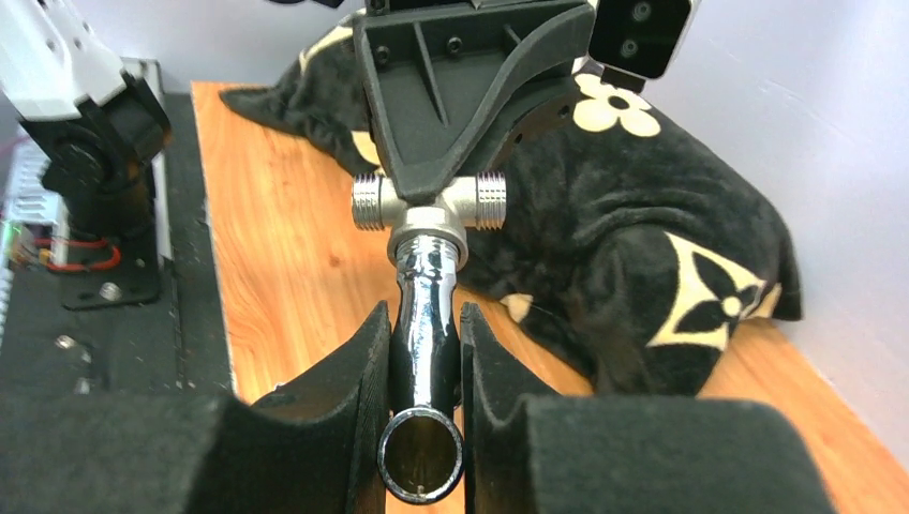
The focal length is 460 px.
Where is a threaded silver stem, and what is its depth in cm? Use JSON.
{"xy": [490, 181], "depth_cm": 15.5}
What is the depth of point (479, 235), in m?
0.497
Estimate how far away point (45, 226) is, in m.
0.423
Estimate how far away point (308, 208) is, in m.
0.541
